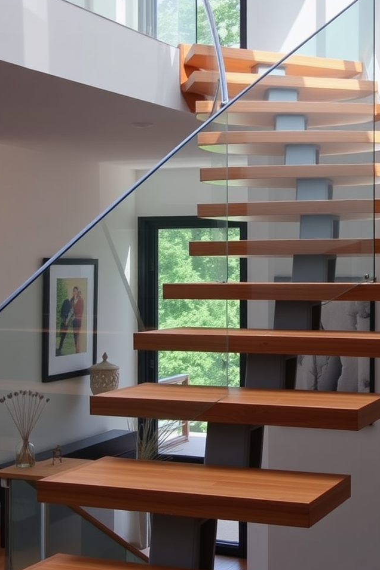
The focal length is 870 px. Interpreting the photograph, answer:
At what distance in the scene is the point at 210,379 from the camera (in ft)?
10.9

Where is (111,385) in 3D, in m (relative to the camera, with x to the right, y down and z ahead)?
(-0.27, 0.35, 3.08)

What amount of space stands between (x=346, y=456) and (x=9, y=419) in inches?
121

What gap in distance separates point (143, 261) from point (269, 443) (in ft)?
8.58

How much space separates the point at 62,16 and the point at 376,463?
121 inches

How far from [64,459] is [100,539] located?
17.2 inches

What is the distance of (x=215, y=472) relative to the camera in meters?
3.05

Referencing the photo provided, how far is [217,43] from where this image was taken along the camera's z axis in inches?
198

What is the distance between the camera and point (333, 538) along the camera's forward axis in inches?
208

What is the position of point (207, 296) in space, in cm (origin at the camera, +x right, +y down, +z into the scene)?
(7, 4, 335)

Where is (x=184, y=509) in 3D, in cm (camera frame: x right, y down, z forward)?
(-2, 71, 277)

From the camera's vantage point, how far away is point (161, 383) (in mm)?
3294

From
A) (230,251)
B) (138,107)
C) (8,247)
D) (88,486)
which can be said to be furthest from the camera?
(8,247)

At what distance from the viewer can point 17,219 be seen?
6.73 m

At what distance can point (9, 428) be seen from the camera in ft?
8.72

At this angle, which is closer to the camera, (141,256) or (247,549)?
(141,256)

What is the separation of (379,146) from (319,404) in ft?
7.86

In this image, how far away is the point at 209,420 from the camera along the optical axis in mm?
3174

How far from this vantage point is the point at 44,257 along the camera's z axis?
695 cm

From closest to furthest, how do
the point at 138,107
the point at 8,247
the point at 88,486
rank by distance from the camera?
the point at 88,486, the point at 138,107, the point at 8,247

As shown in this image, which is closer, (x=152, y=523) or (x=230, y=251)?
(x=152, y=523)

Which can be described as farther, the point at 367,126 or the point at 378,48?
the point at 378,48

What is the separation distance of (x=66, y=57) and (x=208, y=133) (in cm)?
138
